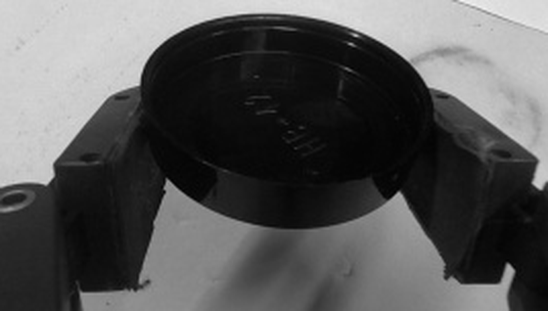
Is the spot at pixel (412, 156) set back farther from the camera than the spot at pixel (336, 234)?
no

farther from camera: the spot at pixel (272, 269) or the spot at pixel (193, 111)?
spot at pixel (272, 269)

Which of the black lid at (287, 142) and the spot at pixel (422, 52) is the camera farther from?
spot at pixel (422, 52)

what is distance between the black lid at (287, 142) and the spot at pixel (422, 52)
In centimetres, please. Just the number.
9.5

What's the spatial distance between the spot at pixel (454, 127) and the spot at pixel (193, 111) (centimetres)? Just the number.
4.8

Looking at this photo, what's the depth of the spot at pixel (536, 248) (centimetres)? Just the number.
6.4

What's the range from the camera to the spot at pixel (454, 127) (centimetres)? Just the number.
7.6

